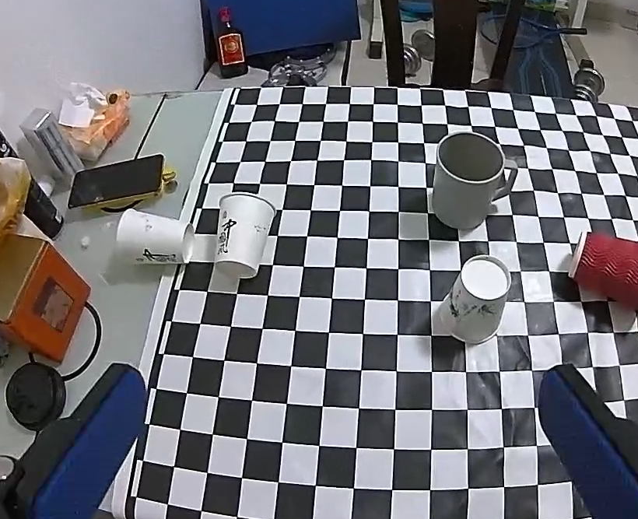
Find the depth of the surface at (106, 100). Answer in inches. 26.1 inches
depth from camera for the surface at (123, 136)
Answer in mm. 688 millimetres
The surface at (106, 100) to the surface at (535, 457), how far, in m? 0.741 metres
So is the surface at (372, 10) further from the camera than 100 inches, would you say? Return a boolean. false
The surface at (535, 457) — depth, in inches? 15.6 inches
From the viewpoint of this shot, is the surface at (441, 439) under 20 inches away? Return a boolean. true
